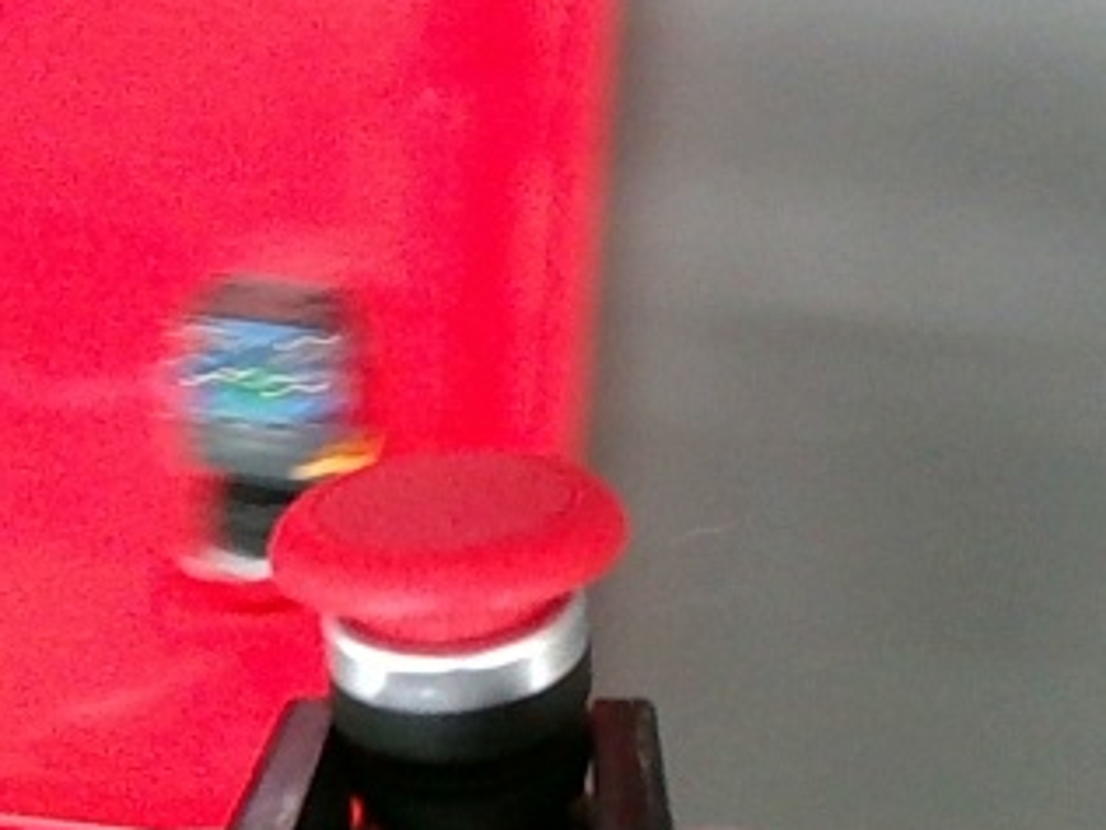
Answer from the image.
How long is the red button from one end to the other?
37 mm

